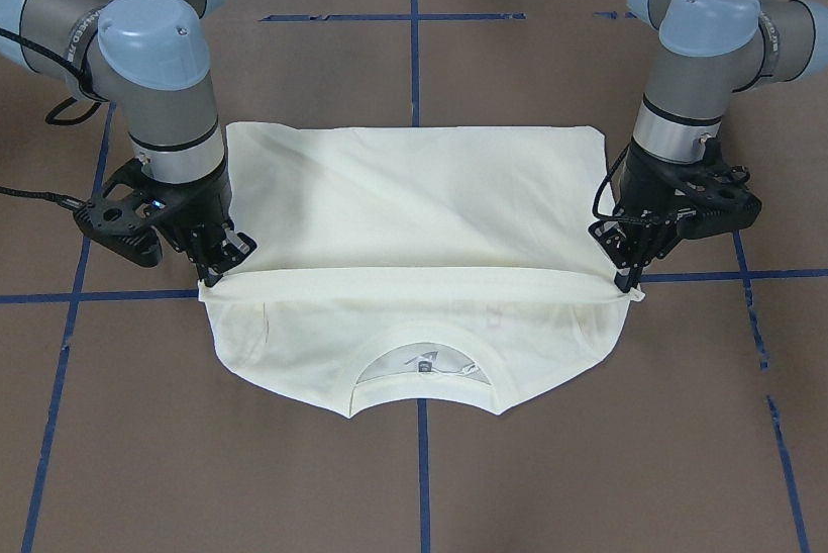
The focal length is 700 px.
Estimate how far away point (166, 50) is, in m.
0.530
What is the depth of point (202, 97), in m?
0.579
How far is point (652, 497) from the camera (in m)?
0.749
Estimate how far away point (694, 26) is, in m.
0.579
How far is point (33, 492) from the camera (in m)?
0.722
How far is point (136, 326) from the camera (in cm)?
79.9
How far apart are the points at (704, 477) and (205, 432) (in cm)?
54.3
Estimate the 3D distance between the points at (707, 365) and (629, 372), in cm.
9.2
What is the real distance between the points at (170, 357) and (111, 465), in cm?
12.1
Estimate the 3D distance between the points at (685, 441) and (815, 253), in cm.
29.9
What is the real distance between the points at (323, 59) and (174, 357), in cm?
43.2
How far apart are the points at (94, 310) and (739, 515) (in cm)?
75.1
